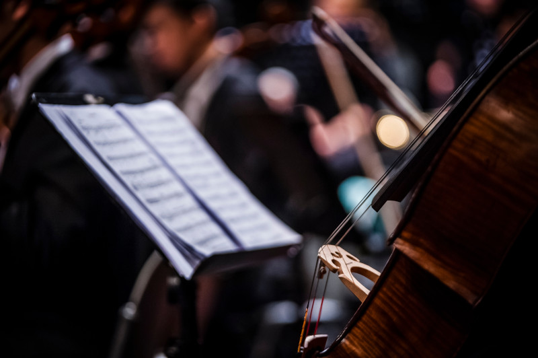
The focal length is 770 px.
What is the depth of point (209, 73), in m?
1.877
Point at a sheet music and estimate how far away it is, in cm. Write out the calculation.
Location: (206, 174)
Edges: (128, 104), (278, 244)
Span in pixels = √((278 - 128)² + (244 - 104)²) = 205 px
True span ≈ 35.2 cm
Depth = focal length · true span / span in pixels = 770 · 35.2 / 205 = 132.2 cm
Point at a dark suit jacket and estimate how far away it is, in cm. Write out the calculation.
Location: (272, 154)
Edges: (220, 85), (329, 233)
Span in pixels = √((329 - 220)² + (233 - 85)²) = 184 px
True span ≈ 45.7 cm
Depth = focal length · true span / span in pixels = 770 · 45.7 / 184 = 191.2 cm
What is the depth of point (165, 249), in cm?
117.6
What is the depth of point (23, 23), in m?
1.305
